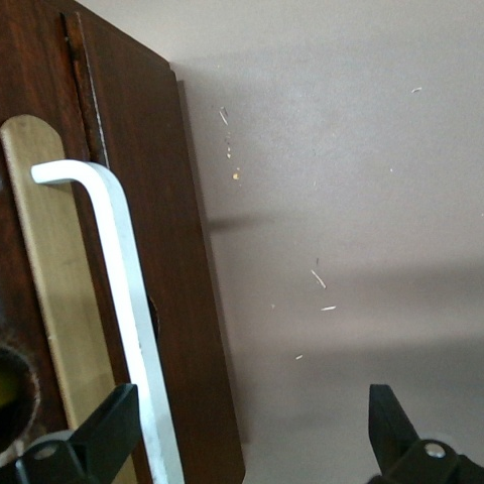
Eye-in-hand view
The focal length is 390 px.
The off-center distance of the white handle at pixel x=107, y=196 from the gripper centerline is 2.2 inches to the left.
